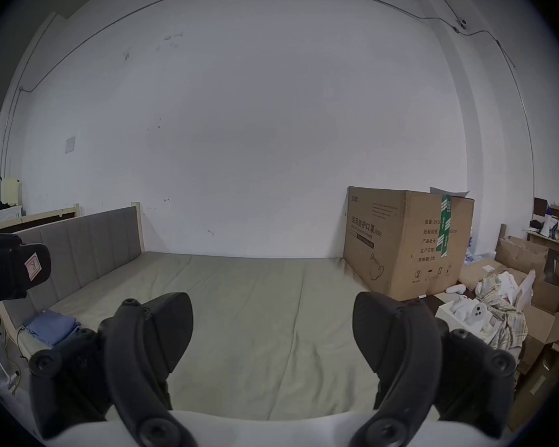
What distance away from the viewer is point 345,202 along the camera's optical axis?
1.226 metres

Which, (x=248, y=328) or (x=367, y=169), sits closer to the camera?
(x=248, y=328)

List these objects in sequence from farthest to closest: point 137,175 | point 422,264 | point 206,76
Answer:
1. point 137,175
2. point 206,76
3. point 422,264

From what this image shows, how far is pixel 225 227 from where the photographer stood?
121.1cm

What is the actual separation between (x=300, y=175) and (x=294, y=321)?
2.838 feet

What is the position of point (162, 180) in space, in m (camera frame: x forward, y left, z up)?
(1.119, 0.821, 0.292)

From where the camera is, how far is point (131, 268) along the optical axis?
0.892m

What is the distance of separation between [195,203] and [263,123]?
69.6 cm

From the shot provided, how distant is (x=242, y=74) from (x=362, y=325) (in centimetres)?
144.9

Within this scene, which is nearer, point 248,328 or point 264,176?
point 248,328

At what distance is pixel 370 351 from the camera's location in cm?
7.5

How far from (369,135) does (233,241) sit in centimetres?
121.0

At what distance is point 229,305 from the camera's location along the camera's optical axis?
706 mm

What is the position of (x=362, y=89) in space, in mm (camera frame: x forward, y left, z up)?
(1059, -626, 976)

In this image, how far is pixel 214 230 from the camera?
1.211 meters

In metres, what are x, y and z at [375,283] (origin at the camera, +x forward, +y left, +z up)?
(0.805, -0.464, -0.294)

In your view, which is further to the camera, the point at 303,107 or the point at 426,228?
the point at 303,107

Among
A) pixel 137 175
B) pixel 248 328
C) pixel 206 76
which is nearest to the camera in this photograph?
pixel 248 328

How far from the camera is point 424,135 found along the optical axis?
1146 millimetres

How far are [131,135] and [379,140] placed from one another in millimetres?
1866

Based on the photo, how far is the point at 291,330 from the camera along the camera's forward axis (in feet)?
1.893

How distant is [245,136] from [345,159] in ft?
2.234

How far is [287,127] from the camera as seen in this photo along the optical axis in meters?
1.104
